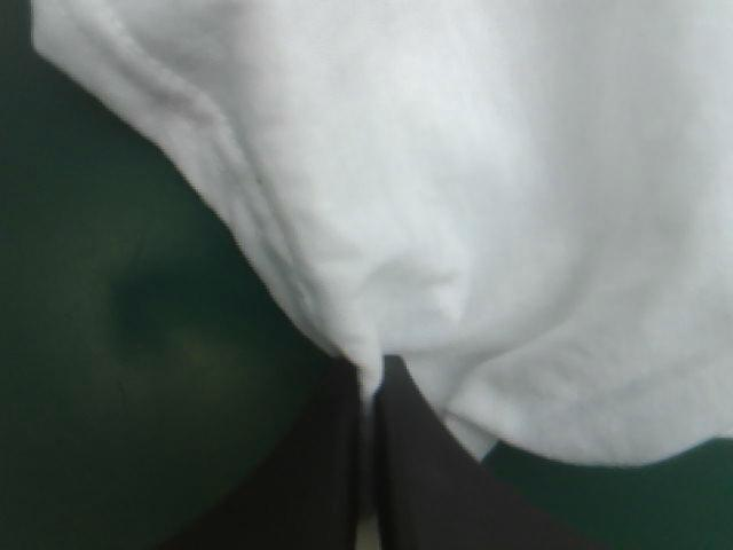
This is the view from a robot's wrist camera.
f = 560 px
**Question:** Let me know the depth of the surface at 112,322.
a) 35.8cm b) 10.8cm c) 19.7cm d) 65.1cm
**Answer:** b) 10.8cm

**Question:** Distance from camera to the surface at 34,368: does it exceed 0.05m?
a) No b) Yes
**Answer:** b) Yes

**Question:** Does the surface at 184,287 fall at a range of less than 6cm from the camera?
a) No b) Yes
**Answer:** a) No

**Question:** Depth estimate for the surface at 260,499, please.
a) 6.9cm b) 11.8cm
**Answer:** a) 6.9cm

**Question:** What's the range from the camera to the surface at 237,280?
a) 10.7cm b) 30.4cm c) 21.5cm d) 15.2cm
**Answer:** a) 10.7cm

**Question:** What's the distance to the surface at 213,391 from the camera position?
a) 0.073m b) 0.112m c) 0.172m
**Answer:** b) 0.112m

